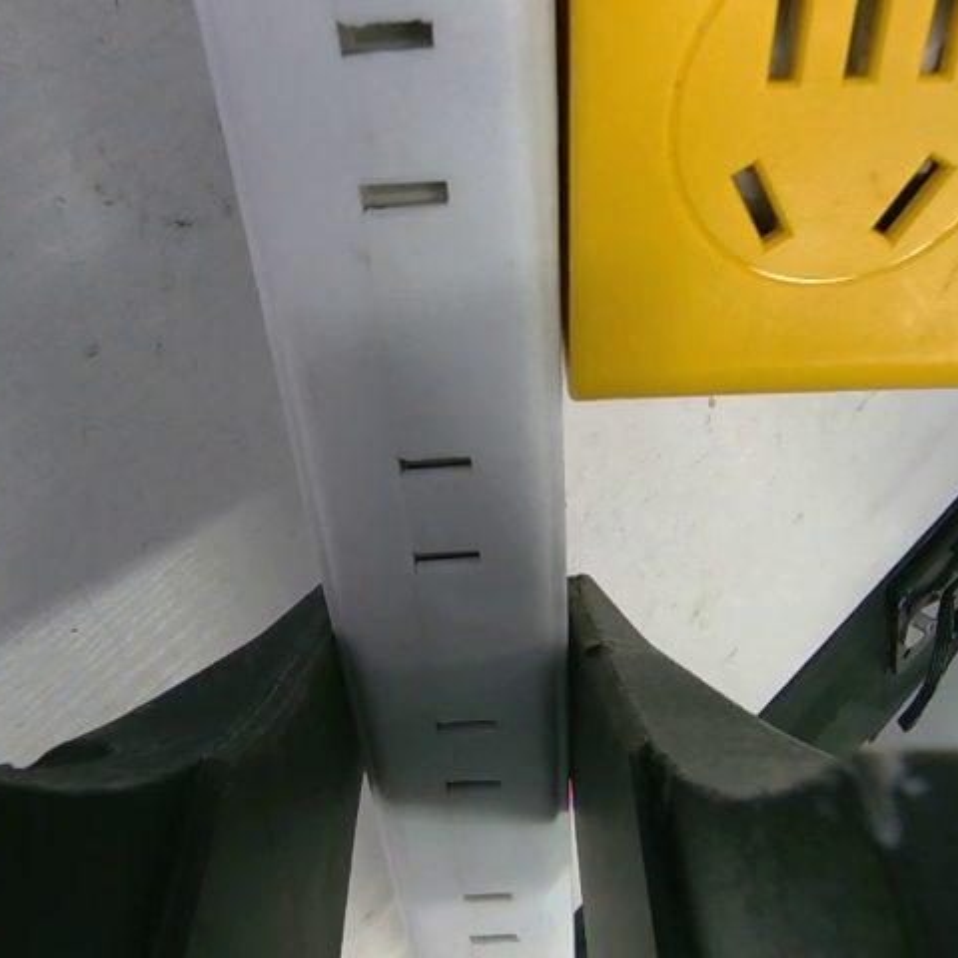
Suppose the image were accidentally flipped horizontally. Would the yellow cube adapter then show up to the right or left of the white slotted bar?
left
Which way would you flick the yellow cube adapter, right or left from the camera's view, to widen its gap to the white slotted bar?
right
